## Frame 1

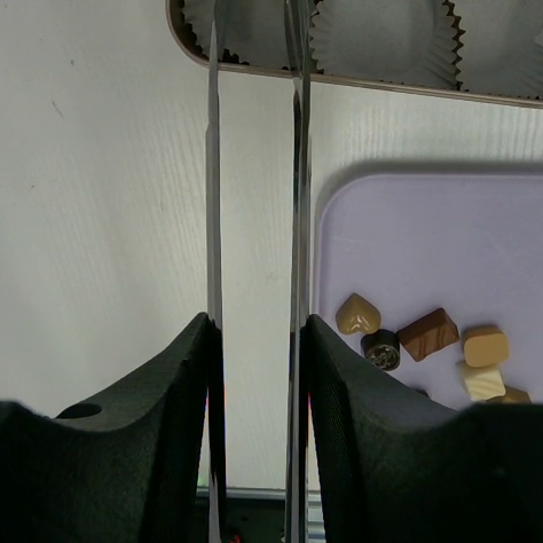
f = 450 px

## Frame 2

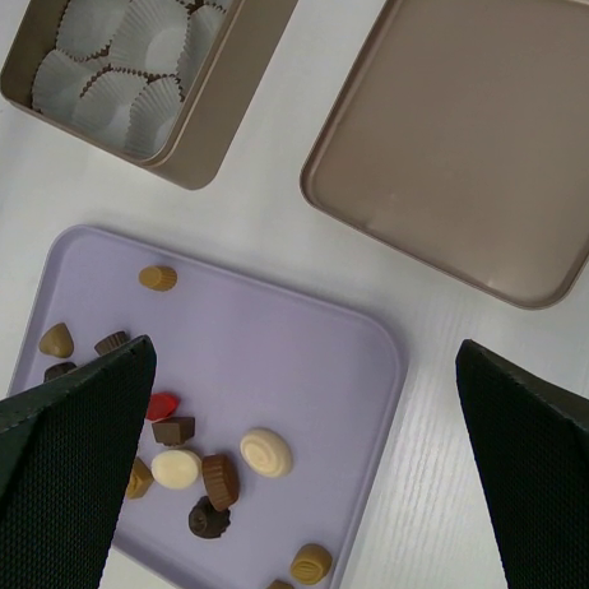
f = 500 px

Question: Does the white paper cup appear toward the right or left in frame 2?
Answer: left

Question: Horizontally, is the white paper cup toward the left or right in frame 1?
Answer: right

